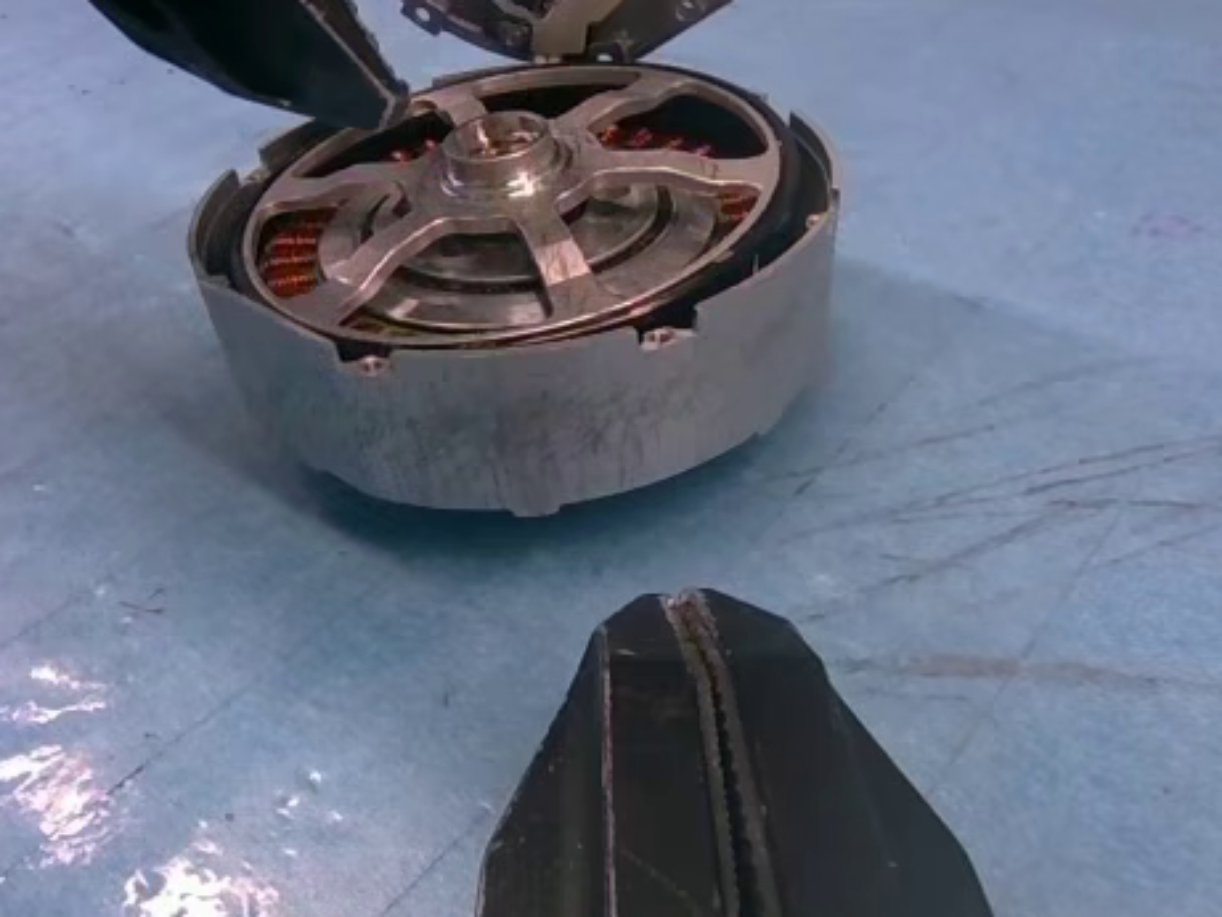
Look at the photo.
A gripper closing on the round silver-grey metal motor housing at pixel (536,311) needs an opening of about 8.8 cm.
